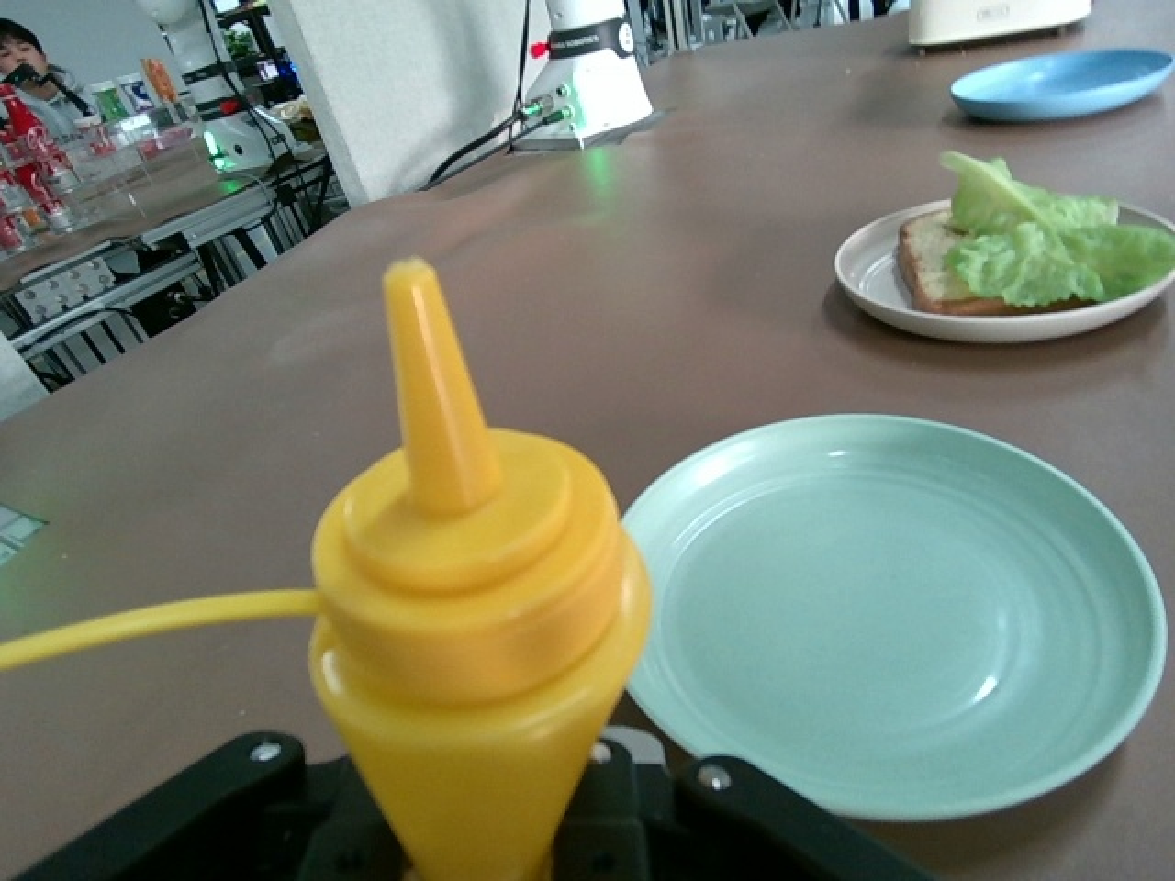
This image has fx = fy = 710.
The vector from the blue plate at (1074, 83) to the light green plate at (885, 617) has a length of 77.1 cm.
